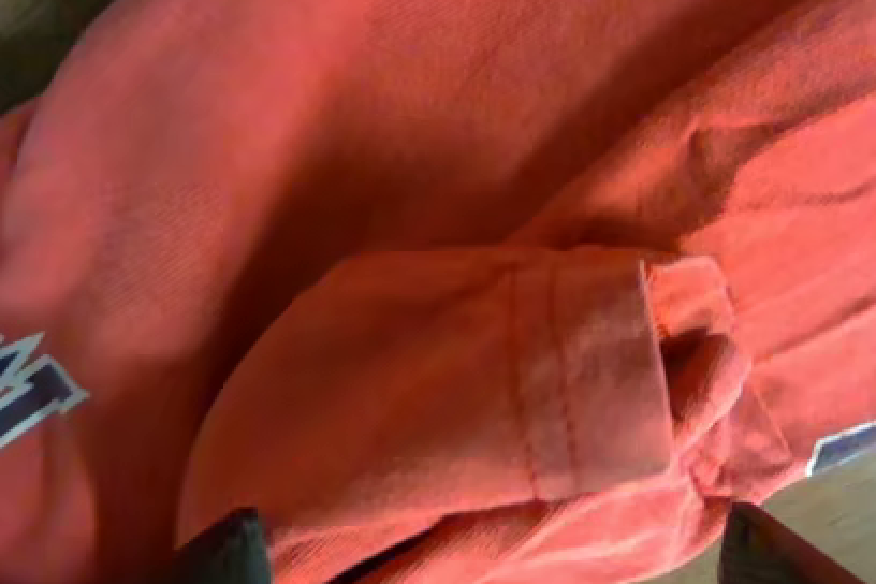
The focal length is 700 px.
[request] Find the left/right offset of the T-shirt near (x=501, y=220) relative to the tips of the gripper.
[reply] 0.1 cm right
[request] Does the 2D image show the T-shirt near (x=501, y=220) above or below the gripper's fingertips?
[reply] above
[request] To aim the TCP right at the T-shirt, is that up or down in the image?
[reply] up
